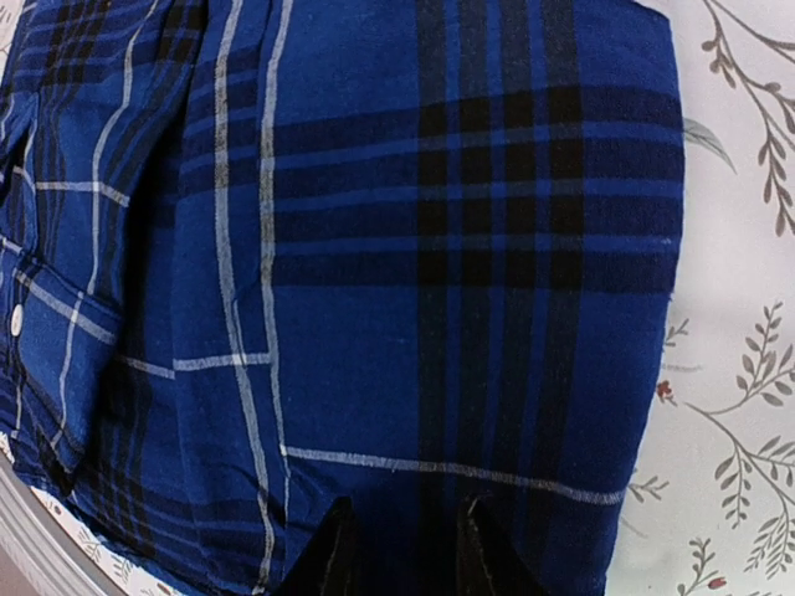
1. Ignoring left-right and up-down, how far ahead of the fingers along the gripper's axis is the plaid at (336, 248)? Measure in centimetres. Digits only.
2.3
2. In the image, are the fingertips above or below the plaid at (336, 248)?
Below.
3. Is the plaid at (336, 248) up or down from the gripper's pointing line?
up
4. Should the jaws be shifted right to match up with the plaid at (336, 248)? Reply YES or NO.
NO.
